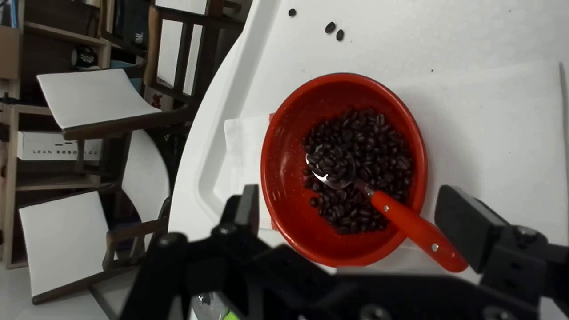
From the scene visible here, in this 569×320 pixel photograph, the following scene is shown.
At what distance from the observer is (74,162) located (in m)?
1.37

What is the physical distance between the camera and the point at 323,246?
0.29 meters

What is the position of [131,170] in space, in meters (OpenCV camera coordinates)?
(-0.637, 0.042, 1.364)

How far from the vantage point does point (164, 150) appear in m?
1.23

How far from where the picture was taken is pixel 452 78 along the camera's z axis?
26.1cm

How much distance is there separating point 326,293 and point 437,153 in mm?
221

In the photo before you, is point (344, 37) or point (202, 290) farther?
point (344, 37)

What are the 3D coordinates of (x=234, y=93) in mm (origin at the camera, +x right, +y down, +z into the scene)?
(-65, -88, 428)

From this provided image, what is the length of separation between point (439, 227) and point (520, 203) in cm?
11.1

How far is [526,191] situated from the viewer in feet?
0.74

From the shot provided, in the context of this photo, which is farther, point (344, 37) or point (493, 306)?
point (344, 37)

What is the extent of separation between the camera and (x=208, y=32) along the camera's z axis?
3.287 feet

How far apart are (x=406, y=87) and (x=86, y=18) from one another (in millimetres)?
1755

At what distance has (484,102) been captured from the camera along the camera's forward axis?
0.24 meters

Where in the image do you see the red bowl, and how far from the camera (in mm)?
[286, 195], 335 mm

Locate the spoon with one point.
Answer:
(413,224)

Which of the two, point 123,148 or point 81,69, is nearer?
point 123,148

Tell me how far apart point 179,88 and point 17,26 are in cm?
76.8

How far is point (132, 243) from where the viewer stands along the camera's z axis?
3.993ft
